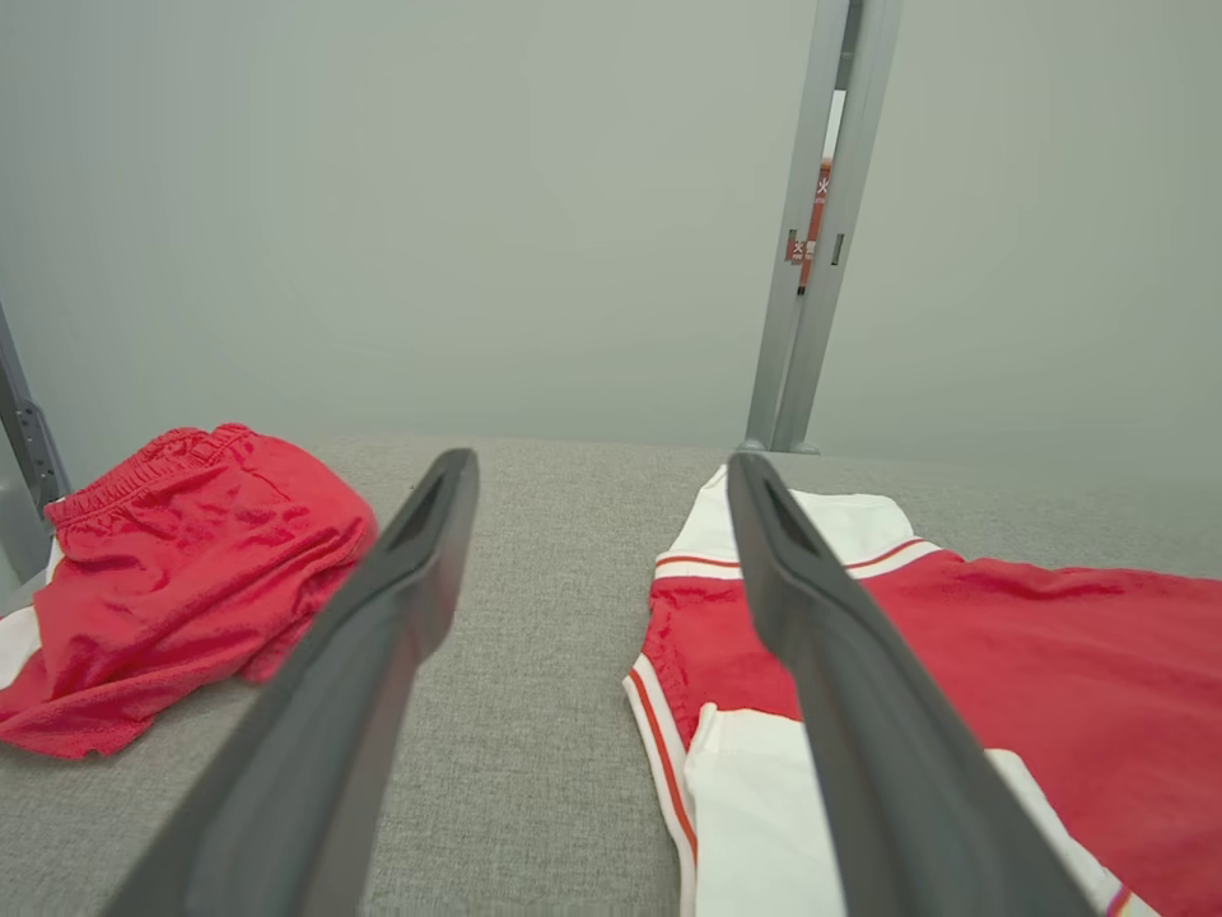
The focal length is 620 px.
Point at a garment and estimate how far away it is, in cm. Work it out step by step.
Pixel: (217, 533)
Edge pixels: (27, 749), (284, 442)
Size in pixels = √((284 − 27)² + (749 − 442)²) = 400 px
Actual size ≈ 19.8 cm
Depth = focal length × actual size / size in pixels = 620 × 19.8 / 400 = 30.7 cm
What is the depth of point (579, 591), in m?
0.319
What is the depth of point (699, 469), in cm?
46.1
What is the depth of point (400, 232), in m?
0.708
